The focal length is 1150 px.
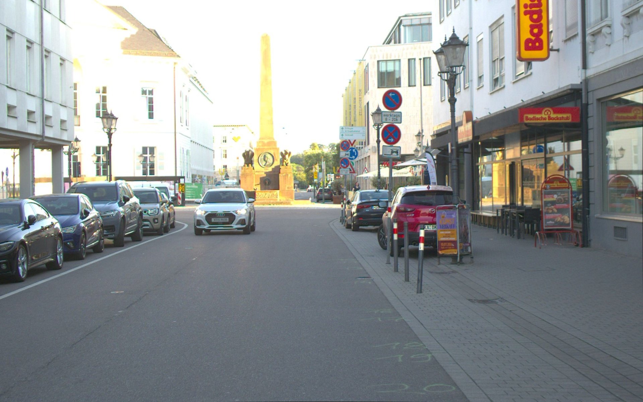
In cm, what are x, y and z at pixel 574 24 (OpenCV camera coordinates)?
(628, -421, 2822)

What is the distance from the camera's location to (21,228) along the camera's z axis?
64.4 ft

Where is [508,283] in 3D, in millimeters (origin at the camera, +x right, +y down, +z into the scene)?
(3001, 1375, 18241)

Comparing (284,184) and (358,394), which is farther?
(284,184)

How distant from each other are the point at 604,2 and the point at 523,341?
15471mm

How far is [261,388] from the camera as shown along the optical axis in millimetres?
8784

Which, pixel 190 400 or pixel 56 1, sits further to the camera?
pixel 56 1

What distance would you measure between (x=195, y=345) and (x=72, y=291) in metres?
6.63

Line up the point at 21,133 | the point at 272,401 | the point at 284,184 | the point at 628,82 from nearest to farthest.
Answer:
the point at 272,401 < the point at 628,82 < the point at 21,133 < the point at 284,184

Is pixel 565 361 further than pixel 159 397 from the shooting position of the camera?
Yes

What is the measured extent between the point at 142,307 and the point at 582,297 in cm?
604

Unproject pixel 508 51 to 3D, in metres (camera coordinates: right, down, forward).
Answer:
(6.28, -4.78, 38.05)

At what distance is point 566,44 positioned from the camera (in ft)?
96.2

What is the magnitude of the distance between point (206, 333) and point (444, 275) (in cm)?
879

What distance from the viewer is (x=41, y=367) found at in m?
9.81

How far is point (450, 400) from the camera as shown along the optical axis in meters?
8.27

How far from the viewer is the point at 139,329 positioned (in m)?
12.5

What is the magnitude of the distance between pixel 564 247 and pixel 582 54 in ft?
15.6

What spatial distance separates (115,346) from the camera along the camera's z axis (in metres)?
11.2

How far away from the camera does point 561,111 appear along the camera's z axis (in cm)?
2609

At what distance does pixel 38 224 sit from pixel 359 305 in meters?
7.59

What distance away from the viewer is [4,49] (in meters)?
40.5

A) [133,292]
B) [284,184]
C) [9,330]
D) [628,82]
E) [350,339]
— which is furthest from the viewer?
[284,184]
